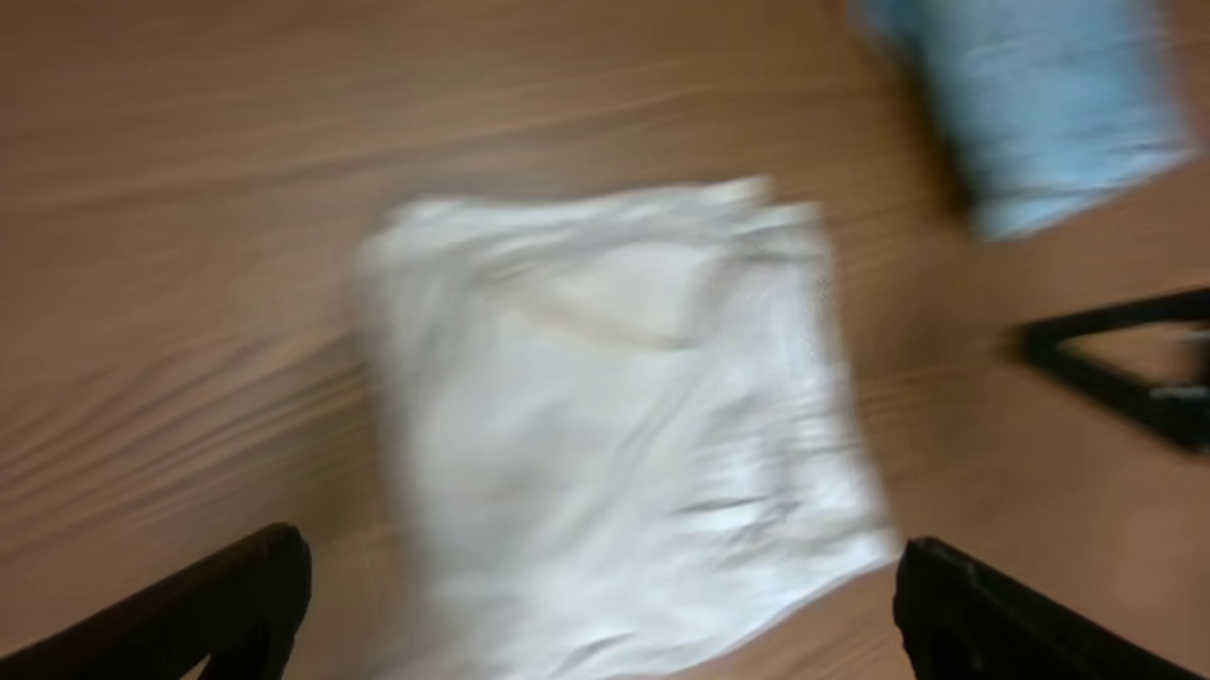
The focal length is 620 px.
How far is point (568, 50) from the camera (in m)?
0.395
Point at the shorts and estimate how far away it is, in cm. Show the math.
Pixel: (624, 399)
Edge pixels: (385, 447), (853, 417)
Size in pixels = √((853 − 385)² + (447 − 417)²) = 469 px
True size ≈ 31.6 cm
Distance = focal length × true size / size in pixels = 620 × 31.6 / 469 = 41.8 cm
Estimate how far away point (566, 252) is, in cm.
38.9
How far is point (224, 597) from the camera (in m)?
0.074
